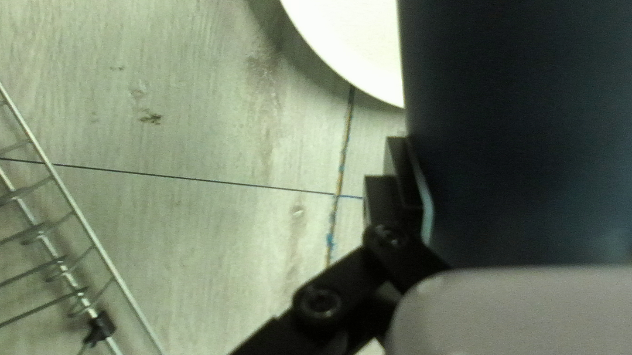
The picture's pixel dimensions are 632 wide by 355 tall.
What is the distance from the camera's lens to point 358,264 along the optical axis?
0.355 ft

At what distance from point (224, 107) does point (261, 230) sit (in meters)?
0.09

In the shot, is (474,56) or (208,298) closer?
(474,56)

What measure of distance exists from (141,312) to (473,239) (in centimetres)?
30.1

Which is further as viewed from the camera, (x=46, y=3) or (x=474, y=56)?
(x=46, y=3)

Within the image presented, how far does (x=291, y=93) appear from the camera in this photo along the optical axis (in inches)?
12.59

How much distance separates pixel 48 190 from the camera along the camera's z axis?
328mm

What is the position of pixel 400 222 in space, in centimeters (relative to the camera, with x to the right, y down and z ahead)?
(2.1, 1.1, 11.5)

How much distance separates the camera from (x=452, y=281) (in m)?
0.08

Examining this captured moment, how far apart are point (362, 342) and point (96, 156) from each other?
0.890 feet

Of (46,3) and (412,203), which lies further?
(46,3)

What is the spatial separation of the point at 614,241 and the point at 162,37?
0.28 meters

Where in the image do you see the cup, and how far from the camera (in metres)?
[564,88], 0.088 metres

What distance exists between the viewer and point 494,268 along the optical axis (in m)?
0.13

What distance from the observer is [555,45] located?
8.3 centimetres

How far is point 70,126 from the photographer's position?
1.042 feet

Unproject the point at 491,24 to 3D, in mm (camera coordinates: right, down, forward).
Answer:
(33, -29, 87)

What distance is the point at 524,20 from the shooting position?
83 mm
